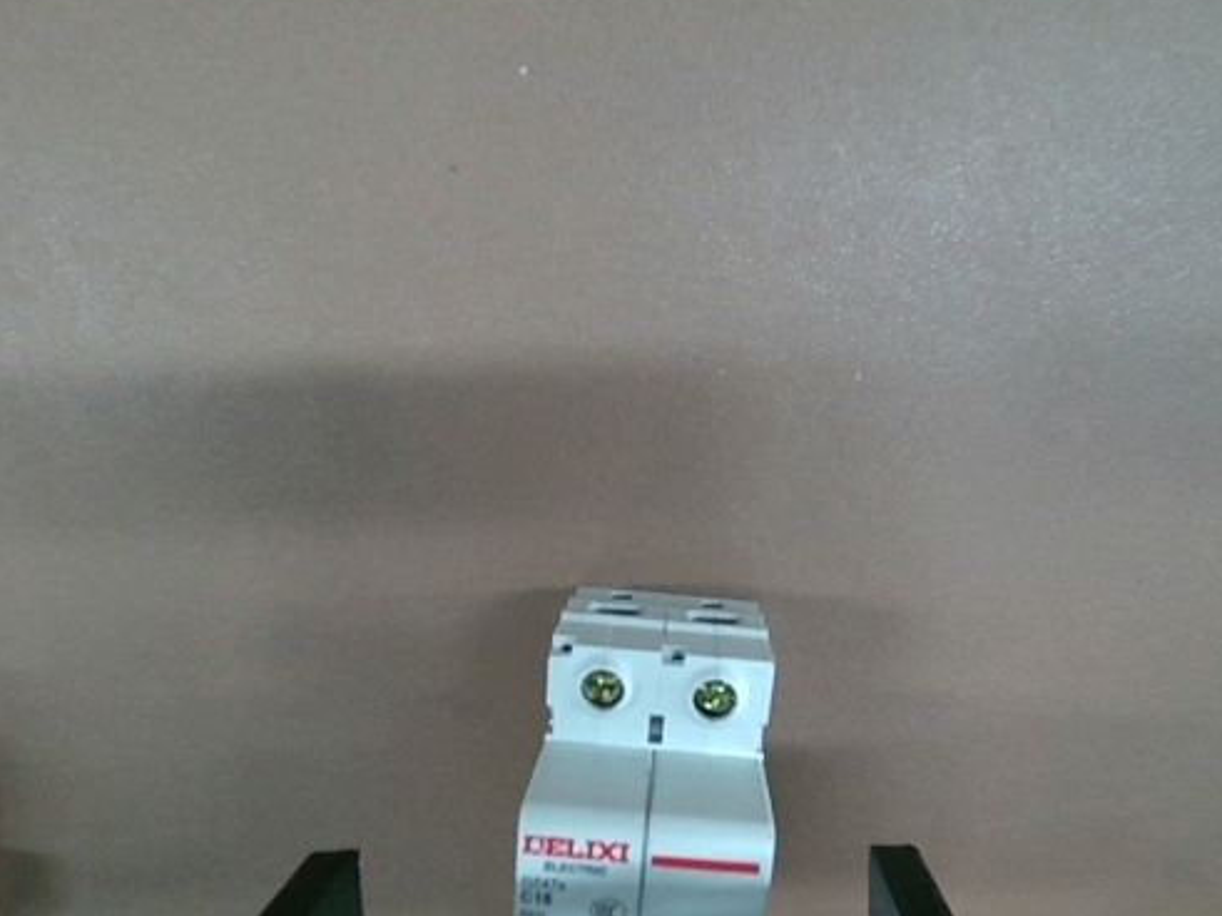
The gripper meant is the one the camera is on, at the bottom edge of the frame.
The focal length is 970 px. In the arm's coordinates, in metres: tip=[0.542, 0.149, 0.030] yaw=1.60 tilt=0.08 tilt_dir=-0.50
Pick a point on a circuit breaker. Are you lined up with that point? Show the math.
Circuit breaker: at (648, 867)
Where the gripper would land: (614, 874)
Gap right in the picture: about 0.007 m
Gap up in the picture: about 0.016 m
Picture right, in the arm's axes = (cos(yaw), sin(yaw)) = (cos(1.60), sin(1.60)) = (-0.029, 1.000)
Picture up, in the arm's axes = (-sin(yaw), cos(yaw)) = (-1.000, -0.029)
Move = gap right * picture right + gap up * picture up = 0.007 * (-0.029, 1.000) + 0.016 * (-1.000, -0.029) = (-0.016, 0.007) m
New position = tip + move = (0.542, 0.149) + (-0.016, 0.007) = (0.526, 0.156) m
Distance to move = sqrt((-0.016)^2 + 0.007^2) = 0.017 m
Lined up (within 0.02 m)? 0.017 < 0.02, so yes
